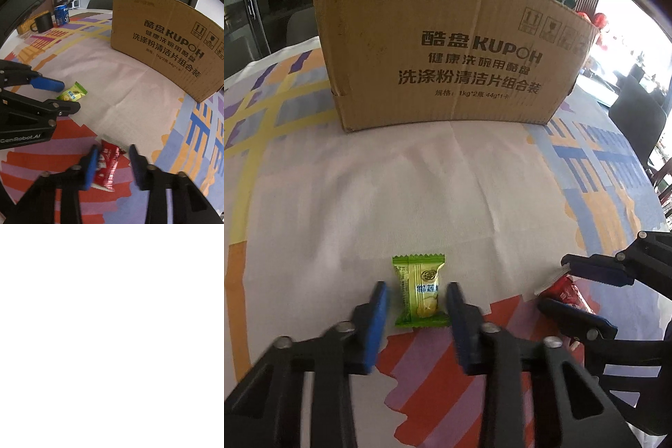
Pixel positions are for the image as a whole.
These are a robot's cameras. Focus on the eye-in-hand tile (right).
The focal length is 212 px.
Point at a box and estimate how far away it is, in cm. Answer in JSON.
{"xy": [447, 62], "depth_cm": 11.7}
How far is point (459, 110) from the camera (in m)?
0.17
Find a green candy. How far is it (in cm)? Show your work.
Location: (421, 293)
Opposite edges: (418, 254), (422, 326)
Apparent size = √((422 - 418)² + (326 - 254)²) = 72 px
Actual size ≈ 4.1 cm
Depth = focal length × actual size / apparent size = 212 × 4.1 / 72 = 12.1 cm
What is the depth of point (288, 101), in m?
0.20
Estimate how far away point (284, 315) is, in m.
0.11
